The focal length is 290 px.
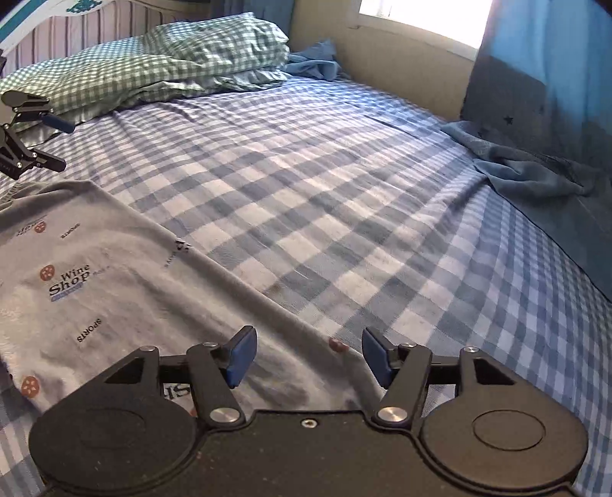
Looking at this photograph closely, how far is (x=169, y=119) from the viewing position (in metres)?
0.464

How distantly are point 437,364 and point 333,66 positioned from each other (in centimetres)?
101.7

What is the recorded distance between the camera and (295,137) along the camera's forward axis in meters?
0.448

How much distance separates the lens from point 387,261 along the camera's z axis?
27.2cm

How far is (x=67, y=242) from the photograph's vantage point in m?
0.223

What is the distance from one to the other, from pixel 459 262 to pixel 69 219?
45.1 cm

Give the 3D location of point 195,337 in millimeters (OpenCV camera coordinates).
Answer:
(-79, 63, 187)

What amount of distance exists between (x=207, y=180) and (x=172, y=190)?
4.5 cm

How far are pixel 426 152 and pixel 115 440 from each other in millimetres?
597

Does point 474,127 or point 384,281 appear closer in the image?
point 384,281

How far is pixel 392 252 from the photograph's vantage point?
283mm

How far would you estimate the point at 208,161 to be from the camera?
0.359m

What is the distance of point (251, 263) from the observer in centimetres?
24.4

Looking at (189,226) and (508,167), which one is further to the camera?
(508,167)

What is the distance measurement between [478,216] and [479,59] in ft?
1.999

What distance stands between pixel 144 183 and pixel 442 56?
93.2 cm

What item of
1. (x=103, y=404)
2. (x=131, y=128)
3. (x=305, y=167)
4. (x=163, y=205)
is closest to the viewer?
(x=103, y=404)

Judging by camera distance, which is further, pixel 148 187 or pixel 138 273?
pixel 148 187

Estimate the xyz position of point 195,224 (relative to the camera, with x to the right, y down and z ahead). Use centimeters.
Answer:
(-10.8, -2.4, 26.8)

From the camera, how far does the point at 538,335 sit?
22.6 cm

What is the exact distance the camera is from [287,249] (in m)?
0.263

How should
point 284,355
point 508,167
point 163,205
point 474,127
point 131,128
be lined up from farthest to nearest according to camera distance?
point 474,127, point 508,167, point 131,128, point 163,205, point 284,355

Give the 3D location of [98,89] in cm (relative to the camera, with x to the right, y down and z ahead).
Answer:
(-44.8, -35.2, 42.6)
